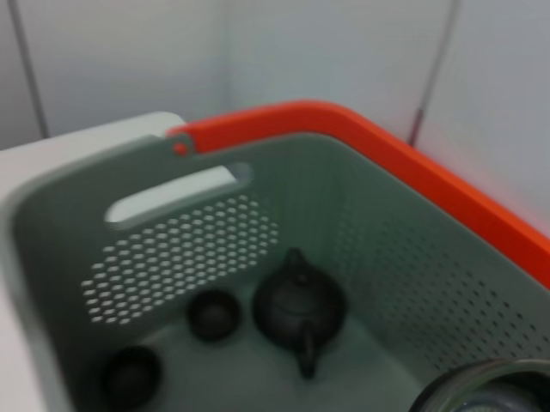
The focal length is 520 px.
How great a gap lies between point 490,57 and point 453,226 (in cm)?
10.8

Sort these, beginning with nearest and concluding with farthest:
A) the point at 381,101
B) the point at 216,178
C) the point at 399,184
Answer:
1. the point at 399,184
2. the point at 381,101
3. the point at 216,178

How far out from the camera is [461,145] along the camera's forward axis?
1.177 feet

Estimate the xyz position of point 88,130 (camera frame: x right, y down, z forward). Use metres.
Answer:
(-0.253, -0.105, 0.690)

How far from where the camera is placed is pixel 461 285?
35.9 centimetres

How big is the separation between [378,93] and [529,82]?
0.152 meters

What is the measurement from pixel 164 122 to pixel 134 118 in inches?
1.80

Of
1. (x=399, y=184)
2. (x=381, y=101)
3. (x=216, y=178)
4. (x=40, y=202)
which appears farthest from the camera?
(x=216, y=178)

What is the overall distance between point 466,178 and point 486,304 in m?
0.086

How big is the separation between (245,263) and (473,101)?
228mm

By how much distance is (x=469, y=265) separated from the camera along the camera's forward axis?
1.139ft

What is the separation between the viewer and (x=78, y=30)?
25.97 inches

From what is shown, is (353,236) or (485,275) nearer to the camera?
(485,275)

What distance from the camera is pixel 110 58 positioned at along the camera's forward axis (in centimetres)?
70.0

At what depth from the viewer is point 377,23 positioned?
1.392 ft

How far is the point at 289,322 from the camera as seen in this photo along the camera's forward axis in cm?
42.9

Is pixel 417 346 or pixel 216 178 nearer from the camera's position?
pixel 417 346

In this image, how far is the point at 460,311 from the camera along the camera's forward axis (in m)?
0.369

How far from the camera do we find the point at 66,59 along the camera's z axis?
67.7 centimetres

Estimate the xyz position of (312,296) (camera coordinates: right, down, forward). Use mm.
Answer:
(27, 74, 438)

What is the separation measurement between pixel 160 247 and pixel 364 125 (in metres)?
0.179

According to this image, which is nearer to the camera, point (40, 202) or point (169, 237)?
point (40, 202)

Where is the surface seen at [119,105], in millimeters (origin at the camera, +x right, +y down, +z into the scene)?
(-228, -149, 747)
